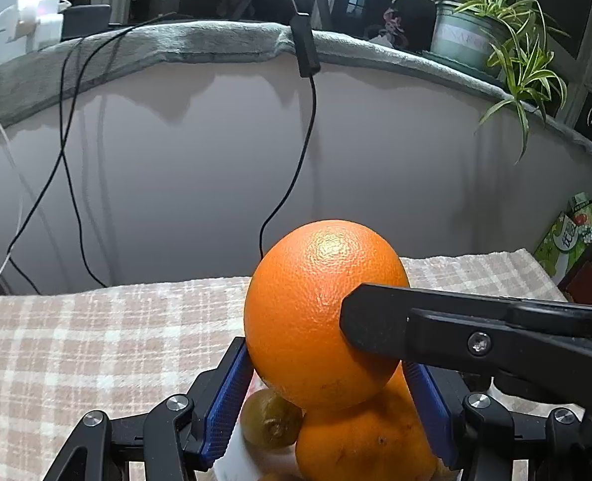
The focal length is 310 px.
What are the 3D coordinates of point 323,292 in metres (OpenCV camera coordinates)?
(0.009, 0.016, 0.096)

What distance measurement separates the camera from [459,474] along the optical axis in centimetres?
12.0

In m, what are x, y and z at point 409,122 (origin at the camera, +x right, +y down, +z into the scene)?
(0.141, -0.154, 0.353)

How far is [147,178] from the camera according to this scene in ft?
1.074

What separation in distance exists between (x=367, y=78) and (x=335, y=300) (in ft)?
0.988

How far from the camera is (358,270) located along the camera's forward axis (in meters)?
0.101

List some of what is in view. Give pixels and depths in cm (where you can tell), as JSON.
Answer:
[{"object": "checked cloth", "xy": [36, 370]}, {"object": "big orange", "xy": [320, 291], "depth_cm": 9.6}, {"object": "potted plant", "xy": [474, 37], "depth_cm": 32.4}]

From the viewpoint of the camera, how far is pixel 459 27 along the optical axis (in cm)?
33.1

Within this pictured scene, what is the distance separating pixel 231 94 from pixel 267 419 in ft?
0.963

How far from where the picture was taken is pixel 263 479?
0.103 m

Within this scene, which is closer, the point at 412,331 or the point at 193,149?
the point at 412,331

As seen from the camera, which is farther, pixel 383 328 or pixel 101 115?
pixel 101 115

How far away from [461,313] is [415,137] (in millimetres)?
364

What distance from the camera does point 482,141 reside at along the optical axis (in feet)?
1.277

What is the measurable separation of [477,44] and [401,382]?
470 mm

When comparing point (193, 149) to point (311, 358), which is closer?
point (311, 358)

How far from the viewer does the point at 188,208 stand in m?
0.367

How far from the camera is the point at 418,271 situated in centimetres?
28.8
